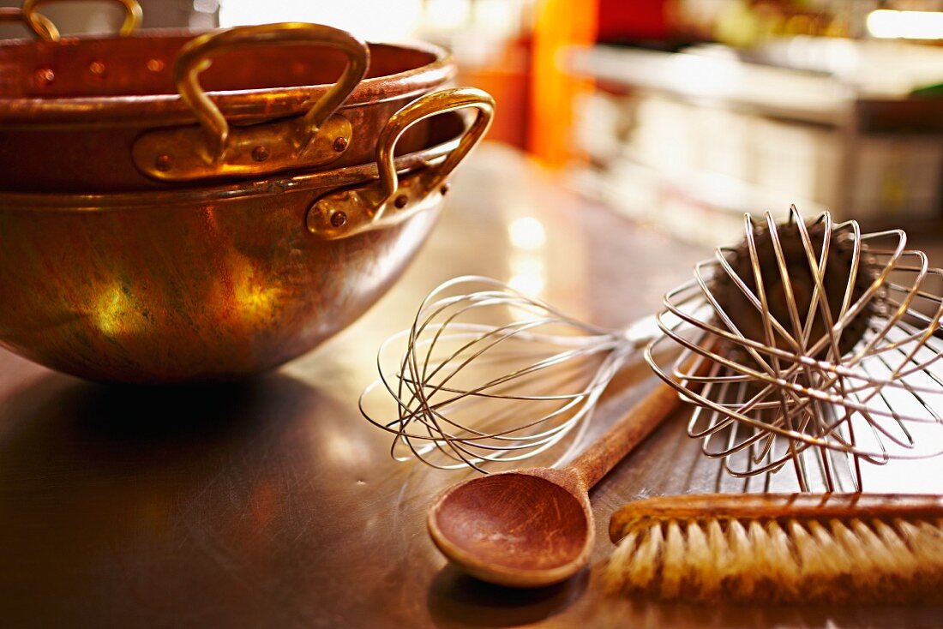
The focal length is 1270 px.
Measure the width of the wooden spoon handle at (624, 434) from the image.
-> 16 millimetres
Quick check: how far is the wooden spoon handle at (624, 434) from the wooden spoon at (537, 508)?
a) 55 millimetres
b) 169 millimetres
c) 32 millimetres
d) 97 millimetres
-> d) 97 millimetres
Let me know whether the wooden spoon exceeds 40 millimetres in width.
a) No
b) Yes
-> b) Yes
